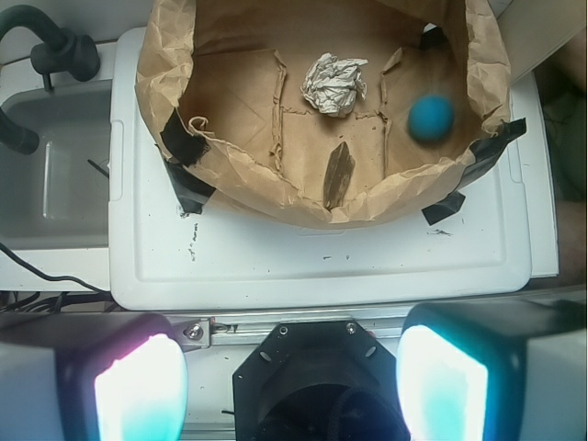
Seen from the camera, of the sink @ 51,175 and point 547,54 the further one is the sink @ 51,175.
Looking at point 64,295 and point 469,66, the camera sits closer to point 469,66.
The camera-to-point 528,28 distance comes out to 0.251m.
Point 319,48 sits 0.306m from the camera.
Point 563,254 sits 0.285m from the camera.
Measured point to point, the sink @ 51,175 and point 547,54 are 0.577m apart.
